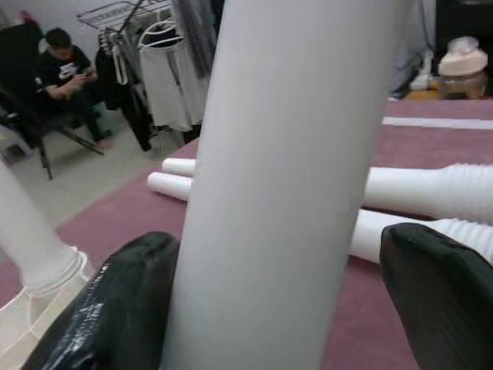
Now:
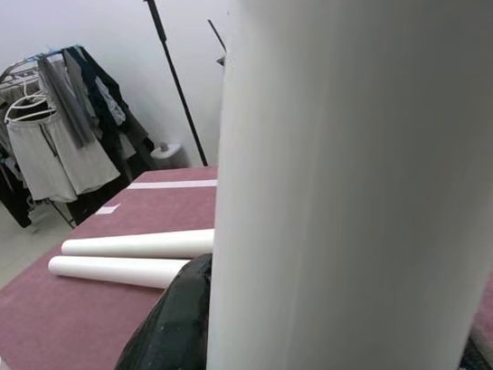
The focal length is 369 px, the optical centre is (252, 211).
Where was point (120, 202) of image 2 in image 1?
hidden
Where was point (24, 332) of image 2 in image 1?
[116, 239]
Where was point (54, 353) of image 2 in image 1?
hidden
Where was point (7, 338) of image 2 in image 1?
[102, 241]
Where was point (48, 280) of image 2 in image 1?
[146, 195]
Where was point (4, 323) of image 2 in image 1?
[102, 227]
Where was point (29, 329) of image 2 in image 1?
[120, 237]
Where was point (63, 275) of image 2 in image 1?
[159, 192]
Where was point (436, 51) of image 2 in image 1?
out of view
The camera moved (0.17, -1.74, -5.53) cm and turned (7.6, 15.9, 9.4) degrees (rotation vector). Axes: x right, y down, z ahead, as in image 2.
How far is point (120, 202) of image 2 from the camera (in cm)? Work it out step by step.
In image 1: hidden, so can't triangulate
Estimated depth ≈ 67.8 cm
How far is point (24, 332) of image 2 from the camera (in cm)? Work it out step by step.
In image 1: (116, 239)
Lens distortion: small
Corrected for the turn = (116, 239) rotated by (-7.6, -15.9, -9.4) degrees = (-10, 334)
Parallax in x = -10 - 24 = -34 px
Pixels from centre = -10 - 252 = -262 px
Depth = (focal length · move right - pixels from centre · move ahead) / parallax = (369 · 0.17 - (-262) · (-5.53)) / (-34) = (62.73 - 1448.86) / (-34) = -1386.13 / (-34) = 40.8 cm
